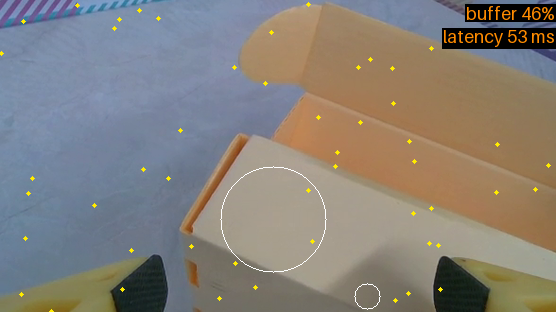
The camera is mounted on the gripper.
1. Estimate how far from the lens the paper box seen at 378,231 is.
4.2 in.
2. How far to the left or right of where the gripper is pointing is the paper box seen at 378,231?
0.9 in to the right.
